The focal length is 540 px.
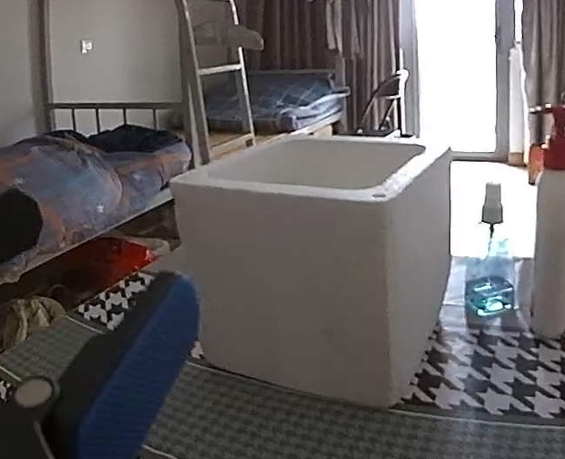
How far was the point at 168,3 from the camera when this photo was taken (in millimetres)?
3355

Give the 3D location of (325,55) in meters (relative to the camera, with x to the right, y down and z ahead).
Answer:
(0.304, -1.299, 3.878)

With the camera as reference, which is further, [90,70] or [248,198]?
[90,70]

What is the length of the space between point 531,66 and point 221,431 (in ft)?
11.880

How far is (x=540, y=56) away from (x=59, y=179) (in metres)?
3.170

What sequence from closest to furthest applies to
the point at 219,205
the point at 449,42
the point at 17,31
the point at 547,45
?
the point at 219,205 → the point at 17,31 → the point at 547,45 → the point at 449,42

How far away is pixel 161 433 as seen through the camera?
14.21 inches

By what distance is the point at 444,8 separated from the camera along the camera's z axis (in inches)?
141.02

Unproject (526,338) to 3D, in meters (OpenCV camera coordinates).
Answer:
(0.200, 0.100, 0.419)

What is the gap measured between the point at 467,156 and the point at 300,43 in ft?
5.135

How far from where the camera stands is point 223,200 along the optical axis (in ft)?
1.195

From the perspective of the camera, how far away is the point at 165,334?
10.5 centimetres

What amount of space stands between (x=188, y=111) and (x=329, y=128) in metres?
1.762

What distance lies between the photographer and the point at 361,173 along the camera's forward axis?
0.476 m

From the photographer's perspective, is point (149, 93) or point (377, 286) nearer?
point (377, 286)

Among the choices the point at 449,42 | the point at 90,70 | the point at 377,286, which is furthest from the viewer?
the point at 449,42

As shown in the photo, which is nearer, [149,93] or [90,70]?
[90,70]

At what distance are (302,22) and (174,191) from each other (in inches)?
151.61

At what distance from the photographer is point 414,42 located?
3738 millimetres

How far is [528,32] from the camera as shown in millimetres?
3216

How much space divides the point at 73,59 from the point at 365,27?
209.6 cm

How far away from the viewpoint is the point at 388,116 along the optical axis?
344.4 cm

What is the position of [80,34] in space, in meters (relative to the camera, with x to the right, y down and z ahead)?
(-1.172, -0.998, 2.707)
